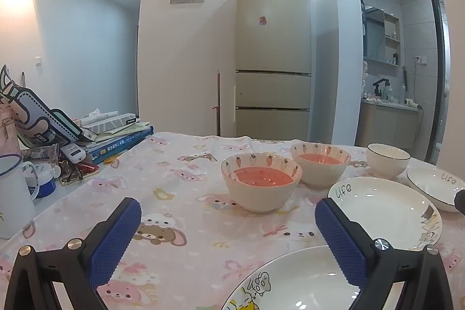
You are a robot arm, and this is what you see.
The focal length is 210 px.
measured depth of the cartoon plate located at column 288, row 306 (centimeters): 13.6
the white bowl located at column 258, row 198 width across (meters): 0.097
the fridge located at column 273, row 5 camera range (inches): 46.7
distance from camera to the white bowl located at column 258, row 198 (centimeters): 26.2
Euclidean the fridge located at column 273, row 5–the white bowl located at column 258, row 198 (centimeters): 136.6
